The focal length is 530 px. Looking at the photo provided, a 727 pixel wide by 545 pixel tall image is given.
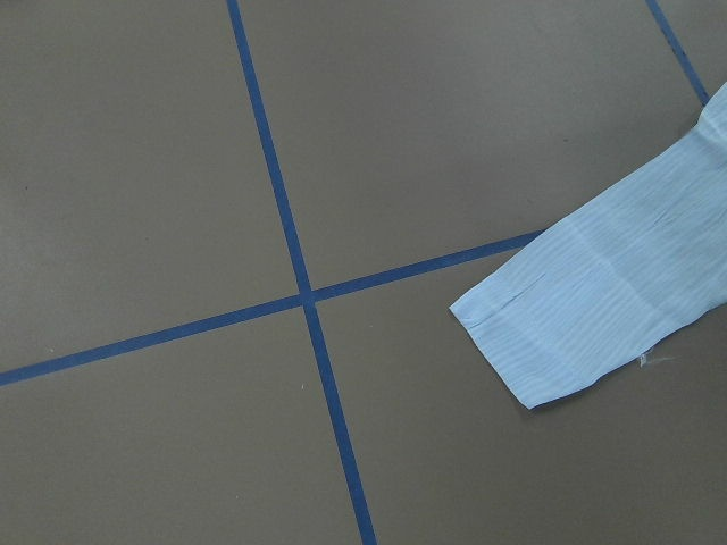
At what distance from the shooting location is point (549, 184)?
0.46m

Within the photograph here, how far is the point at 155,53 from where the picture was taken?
0.49m

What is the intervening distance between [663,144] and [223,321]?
413 millimetres

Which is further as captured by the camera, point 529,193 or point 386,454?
point 529,193

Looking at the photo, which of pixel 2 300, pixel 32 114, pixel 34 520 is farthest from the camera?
pixel 32 114

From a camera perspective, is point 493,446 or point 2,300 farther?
point 2,300

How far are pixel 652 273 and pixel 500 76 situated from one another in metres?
0.22

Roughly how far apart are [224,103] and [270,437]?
29.5cm

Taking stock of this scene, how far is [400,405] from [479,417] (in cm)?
6.1

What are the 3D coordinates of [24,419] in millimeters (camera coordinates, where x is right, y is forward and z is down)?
(-256, 397, 109)

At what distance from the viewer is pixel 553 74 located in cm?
49.1

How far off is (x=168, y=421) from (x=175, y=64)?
32.2cm

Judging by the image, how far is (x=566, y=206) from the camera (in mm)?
452

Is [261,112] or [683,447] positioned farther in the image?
[261,112]

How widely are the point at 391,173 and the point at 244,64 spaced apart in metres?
0.17

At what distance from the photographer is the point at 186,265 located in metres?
0.43

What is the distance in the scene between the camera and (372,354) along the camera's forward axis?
41.4 cm

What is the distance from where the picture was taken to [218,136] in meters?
0.47

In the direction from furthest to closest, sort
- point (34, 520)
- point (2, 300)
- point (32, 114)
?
point (32, 114)
point (2, 300)
point (34, 520)

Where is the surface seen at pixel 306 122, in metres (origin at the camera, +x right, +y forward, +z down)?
(-0.052, 0.474, -0.138)

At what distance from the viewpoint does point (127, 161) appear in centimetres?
46.1

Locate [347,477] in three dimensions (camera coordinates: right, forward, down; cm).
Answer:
(-1.2, 38.7, 14.8)

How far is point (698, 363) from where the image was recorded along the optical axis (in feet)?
1.36
